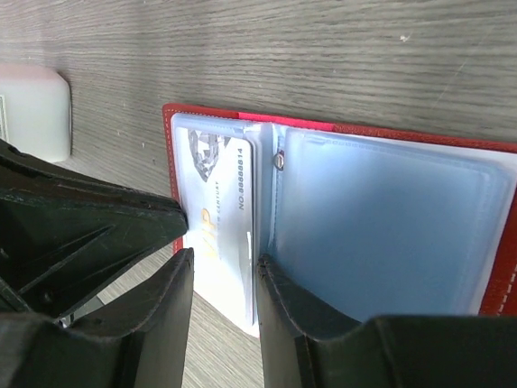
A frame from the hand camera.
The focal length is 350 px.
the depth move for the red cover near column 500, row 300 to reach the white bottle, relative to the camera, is farther
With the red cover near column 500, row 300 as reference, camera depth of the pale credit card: farther.
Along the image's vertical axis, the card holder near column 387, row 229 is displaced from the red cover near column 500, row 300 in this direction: up.
